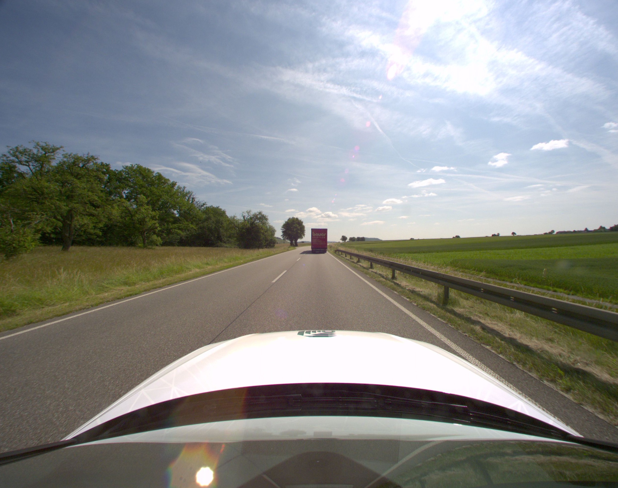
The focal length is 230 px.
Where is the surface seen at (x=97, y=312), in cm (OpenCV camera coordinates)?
(-516, 165, 552)

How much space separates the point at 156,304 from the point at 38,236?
56.7 feet

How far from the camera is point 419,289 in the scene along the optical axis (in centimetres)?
720

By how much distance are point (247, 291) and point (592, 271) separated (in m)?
24.2

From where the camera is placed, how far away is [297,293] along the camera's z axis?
7.04 m

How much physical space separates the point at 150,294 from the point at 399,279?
895cm

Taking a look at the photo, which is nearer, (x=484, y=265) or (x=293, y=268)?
(x=293, y=268)

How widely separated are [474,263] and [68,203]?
40.0 m

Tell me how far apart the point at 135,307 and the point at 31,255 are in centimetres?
1954

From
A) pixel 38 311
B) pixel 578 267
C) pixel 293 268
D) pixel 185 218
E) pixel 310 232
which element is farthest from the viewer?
pixel 185 218

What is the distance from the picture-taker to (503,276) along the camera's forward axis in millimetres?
17942

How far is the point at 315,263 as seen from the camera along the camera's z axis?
58.8ft

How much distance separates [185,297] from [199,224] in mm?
81571

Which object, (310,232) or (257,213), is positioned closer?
(310,232)

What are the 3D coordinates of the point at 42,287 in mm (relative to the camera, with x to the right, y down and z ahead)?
(-8261, 1346, 7063)

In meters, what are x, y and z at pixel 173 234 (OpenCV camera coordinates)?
(-45.13, -2.72, 74.75)

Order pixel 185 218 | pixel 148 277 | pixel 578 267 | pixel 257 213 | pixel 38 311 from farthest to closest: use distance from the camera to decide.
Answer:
1. pixel 185 218
2. pixel 257 213
3. pixel 578 267
4. pixel 148 277
5. pixel 38 311

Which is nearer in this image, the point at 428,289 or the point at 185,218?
the point at 428,289

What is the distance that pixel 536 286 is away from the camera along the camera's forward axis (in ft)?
49.3

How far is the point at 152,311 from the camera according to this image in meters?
5.45

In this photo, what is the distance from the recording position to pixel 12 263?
12.4 metres

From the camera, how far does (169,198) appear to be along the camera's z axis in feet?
226

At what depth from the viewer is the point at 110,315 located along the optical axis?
201 inches
